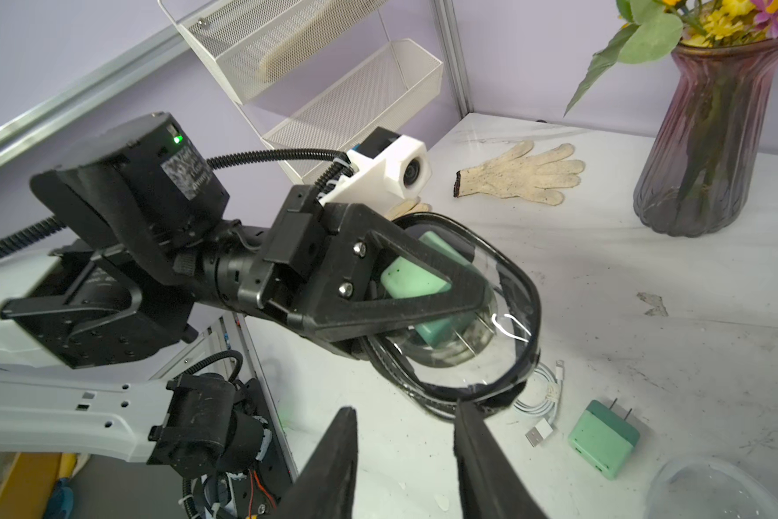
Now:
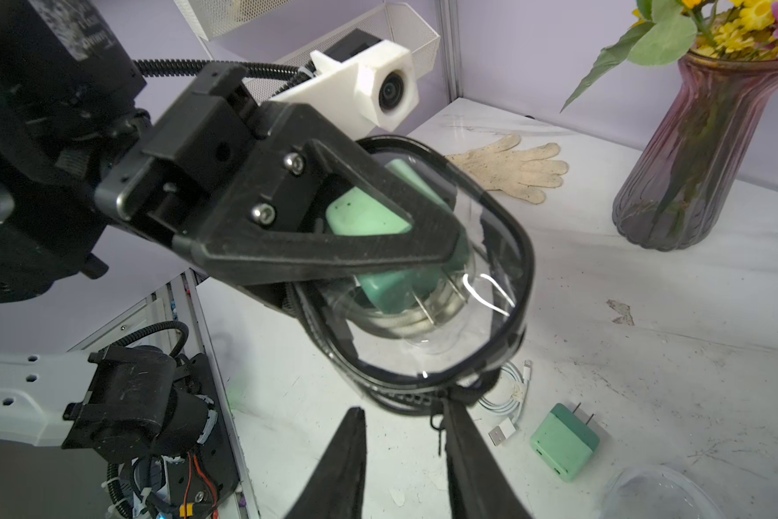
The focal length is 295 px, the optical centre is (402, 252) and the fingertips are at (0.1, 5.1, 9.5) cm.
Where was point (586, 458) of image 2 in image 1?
[627, 454]
